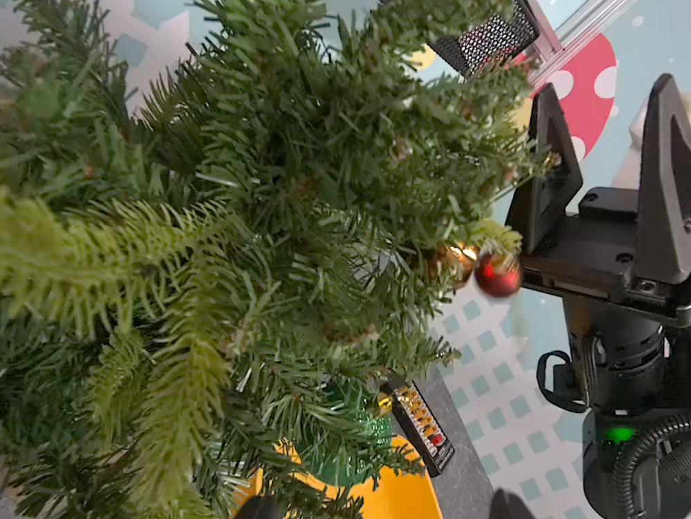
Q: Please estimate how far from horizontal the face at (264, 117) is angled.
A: 83°
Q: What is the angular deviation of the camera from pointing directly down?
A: 62°
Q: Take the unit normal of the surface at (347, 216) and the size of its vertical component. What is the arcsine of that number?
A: 3°
